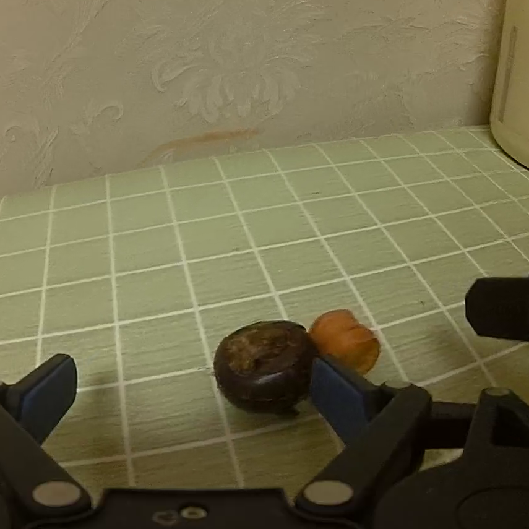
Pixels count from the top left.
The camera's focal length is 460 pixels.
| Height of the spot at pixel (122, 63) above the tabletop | 7cm |
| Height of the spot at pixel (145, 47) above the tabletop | 8cm |
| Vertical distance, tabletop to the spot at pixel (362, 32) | 8cm |
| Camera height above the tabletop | 15cm |
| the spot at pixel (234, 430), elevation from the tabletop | 0cm |
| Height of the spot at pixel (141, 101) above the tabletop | 4cm |
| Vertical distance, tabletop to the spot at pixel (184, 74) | 5cm |
